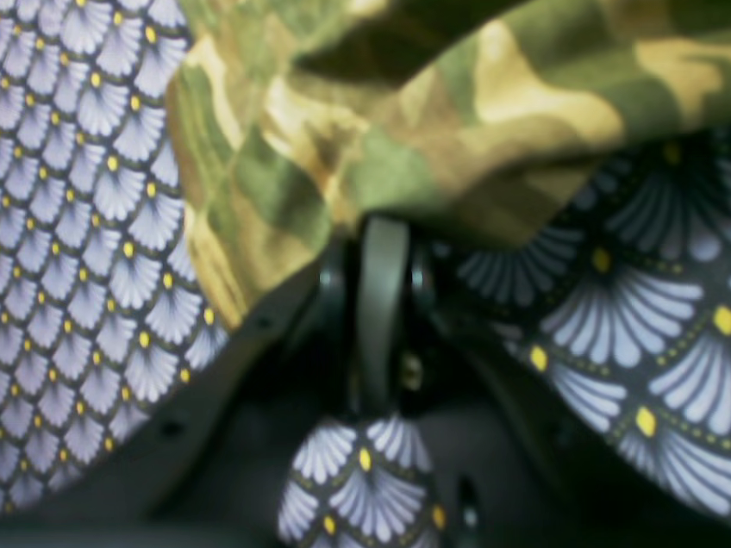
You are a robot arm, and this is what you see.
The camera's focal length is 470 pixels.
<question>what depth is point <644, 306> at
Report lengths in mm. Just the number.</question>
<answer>119</answer>
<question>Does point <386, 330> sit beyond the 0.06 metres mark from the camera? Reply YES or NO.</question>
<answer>YES</answer>
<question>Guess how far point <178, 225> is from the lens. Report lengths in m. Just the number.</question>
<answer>0.216</answer>
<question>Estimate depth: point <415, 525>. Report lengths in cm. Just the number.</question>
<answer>15.5</answer>
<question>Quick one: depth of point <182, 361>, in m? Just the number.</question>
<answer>0.211</answer>
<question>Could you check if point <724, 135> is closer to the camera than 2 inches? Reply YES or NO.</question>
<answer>NO</answer>
